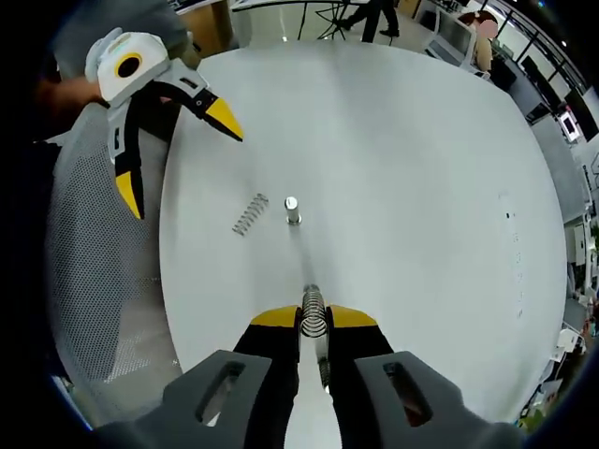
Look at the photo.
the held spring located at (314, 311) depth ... 11.4 cm
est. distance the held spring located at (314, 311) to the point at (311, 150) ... 19.6 cm
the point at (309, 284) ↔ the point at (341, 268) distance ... 3.9 cm
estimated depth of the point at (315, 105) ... 26.5 cm
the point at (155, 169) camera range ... 23.1 cm
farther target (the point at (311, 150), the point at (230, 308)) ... the point at (311, 150)
